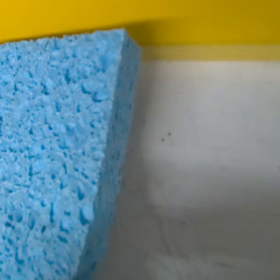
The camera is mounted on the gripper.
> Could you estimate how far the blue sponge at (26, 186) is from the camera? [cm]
Maybe 9.6 cm.
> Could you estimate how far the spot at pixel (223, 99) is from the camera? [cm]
Maybe 13.0 cm.
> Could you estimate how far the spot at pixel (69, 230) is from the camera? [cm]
Maybe 9.0 cm.
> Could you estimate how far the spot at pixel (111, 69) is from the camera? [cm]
Maybe 9.7 cm.
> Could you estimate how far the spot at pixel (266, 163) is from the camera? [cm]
Maybe 12.3 cm.
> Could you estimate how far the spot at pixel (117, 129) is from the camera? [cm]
Maybe 10.0 cm.
